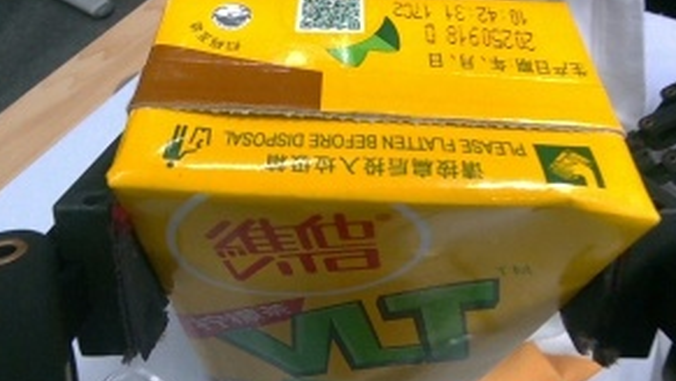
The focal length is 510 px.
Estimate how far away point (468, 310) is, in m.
0.09
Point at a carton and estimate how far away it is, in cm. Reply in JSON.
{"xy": [365, 203], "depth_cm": 6.4}
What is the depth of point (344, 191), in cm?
6.4
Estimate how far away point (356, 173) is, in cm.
6.5
